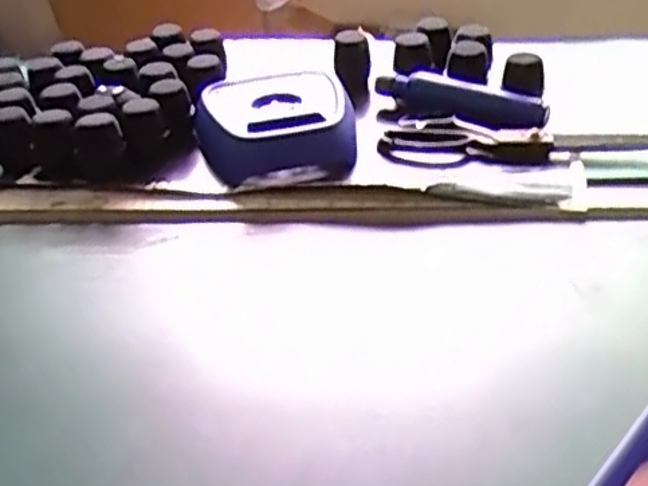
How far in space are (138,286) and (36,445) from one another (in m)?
0.154

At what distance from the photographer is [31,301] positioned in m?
0.718

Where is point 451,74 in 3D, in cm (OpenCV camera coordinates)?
(14.1, -18.6, 91.0)

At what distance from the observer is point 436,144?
84.2 cm

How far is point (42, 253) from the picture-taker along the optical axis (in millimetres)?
720

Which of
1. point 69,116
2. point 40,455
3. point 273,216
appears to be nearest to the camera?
point 40,455

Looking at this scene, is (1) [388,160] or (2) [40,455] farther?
(1) [388,160]

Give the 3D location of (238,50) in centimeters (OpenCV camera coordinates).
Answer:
(-10.6, -23.9, 101.7)

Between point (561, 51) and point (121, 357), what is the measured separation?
59.5 centimetres

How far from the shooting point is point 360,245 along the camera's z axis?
75.7cm

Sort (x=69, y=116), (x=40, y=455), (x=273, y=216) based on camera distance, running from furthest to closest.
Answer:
(x=69, y=116), (x=273, y=216), (x=40, y=455)

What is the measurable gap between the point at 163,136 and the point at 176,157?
0.027 metres

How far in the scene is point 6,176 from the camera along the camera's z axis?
84.2cm

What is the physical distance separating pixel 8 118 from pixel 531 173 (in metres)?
0.535

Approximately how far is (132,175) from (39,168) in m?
0.092

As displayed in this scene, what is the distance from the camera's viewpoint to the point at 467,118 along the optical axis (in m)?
0.849

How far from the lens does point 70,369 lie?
685 mm

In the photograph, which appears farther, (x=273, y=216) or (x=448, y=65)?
(x=448, y=65)

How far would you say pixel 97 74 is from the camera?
0.927 metres

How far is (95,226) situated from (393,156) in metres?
0.303

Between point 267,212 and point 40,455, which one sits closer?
point 40,455

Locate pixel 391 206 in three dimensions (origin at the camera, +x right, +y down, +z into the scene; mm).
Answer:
(62, -34, 754)

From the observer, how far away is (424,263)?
2.494ft
